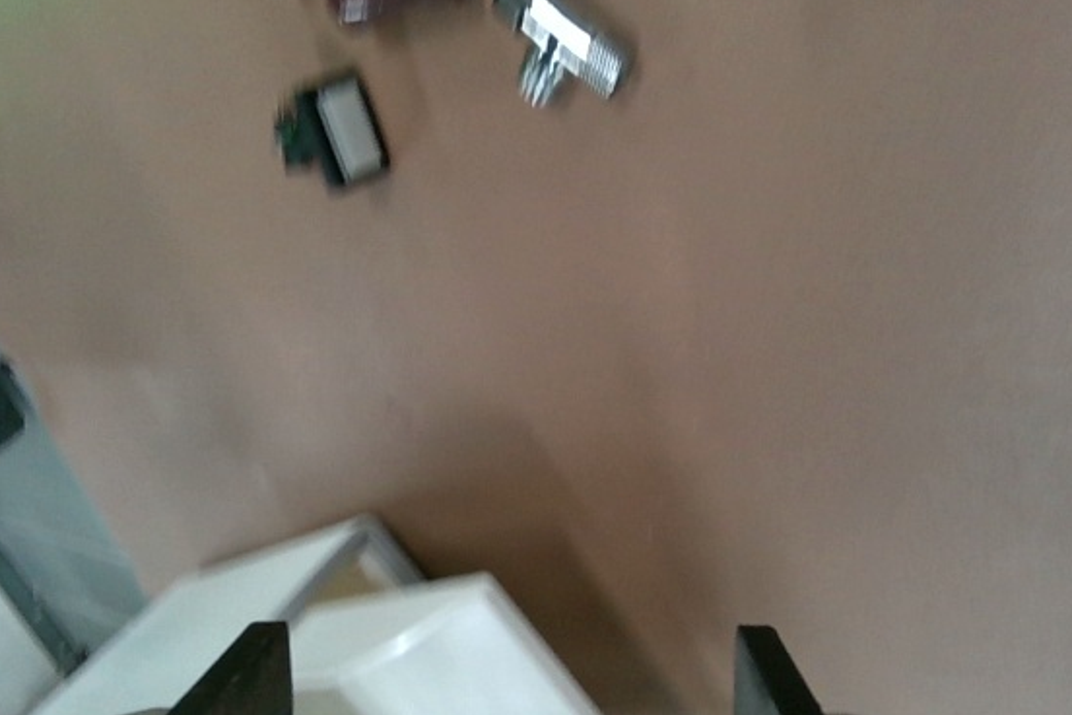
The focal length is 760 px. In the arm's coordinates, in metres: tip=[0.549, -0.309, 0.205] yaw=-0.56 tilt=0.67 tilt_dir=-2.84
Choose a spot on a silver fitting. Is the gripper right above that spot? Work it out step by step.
Silver fitting: pixel (535, 4)
Where the gripper would land: (756, 283)
Gap right in the picture: about -0.092 m
Gap up in the picture: about 0.106 m
Picture right, in the arm's axes = (cos(yaw), sin(yaw)) = (cos(-0.56), sin(-0.56)) = (0.847, -0.531)
Picture up, in the arm's axes = (-sin(yaw), cos(yaw)) = (0.531, 0.847)
Move = gap right * picture right + gap up * picture up = -0.092 * (0.847, -0.531) + 0.106 * (0.531, 0.847) = (-0.022, 0.139) m
New position = tip + move = (0.549, -0.309) + (-0.022, 0.139) = (0.527, -0.170) m
Distance to move = sqrt((-0.022)^2 + 0.139^2) = 0.141 m
Lined up (within 0.02 m)? 0.141 >= 0.02, so no
